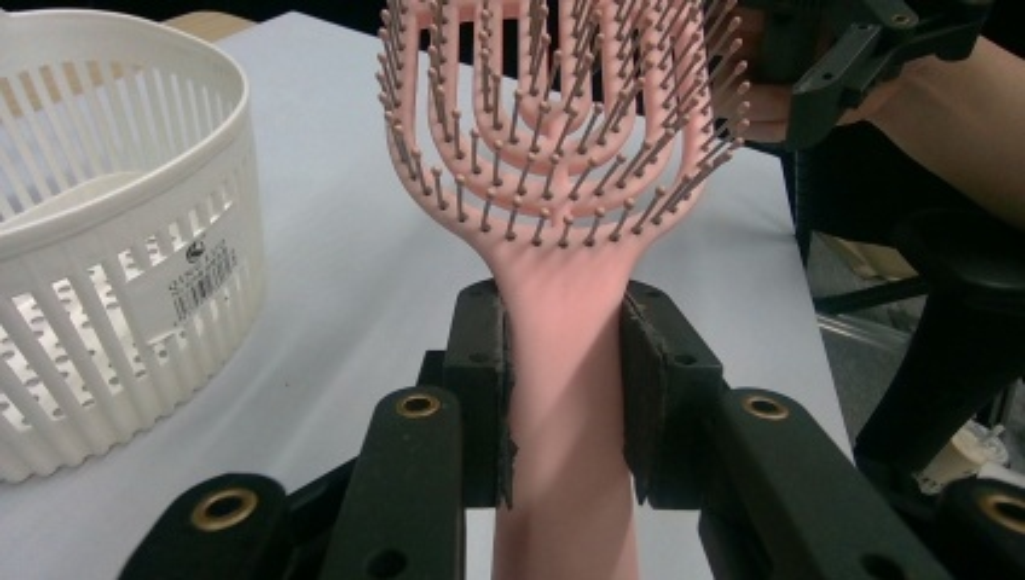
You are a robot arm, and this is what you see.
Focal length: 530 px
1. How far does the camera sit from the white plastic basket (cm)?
About 15.0cm.
